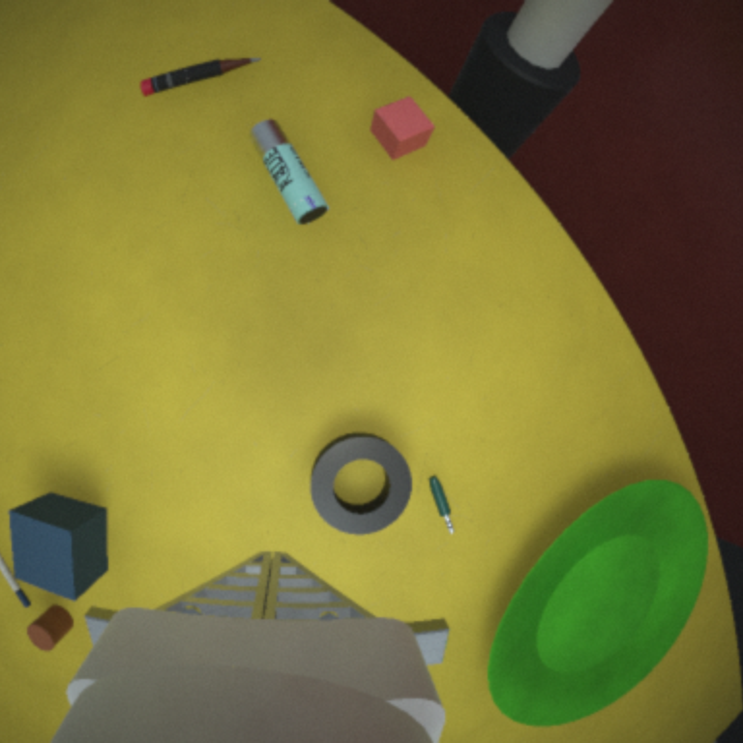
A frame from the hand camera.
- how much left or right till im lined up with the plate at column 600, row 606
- Around 24.4 cm right.
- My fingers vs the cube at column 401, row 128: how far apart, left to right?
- That's 7.0 cm right.
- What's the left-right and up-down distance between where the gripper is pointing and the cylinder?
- 16.9 cm left and 11.6 cm down to line up with the cylinder.
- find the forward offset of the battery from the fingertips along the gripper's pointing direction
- 9.0 cm ahead.
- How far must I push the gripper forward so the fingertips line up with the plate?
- 7.6 cm or so.
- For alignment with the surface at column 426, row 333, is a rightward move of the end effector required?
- yes
